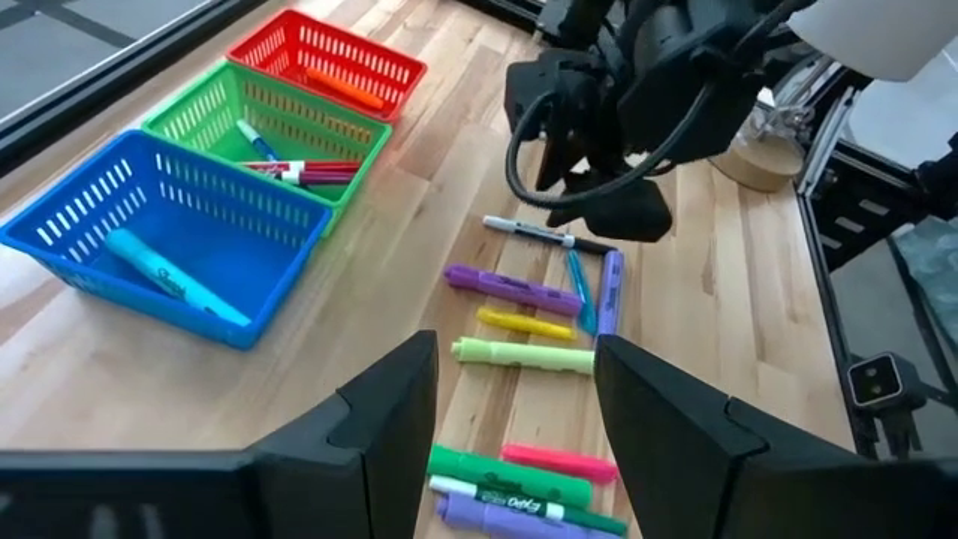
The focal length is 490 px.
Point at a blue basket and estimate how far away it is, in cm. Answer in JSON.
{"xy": [225, 222], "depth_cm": 37.5}
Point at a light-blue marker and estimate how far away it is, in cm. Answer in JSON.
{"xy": [124, 244], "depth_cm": 32.8}
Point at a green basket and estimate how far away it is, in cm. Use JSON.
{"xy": [310, 129], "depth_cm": 43.3}
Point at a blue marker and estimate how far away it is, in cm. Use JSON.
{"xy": [244, 126], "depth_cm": 43.2}
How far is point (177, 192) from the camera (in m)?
0.36
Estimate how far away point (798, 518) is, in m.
0.05
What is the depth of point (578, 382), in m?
0.39
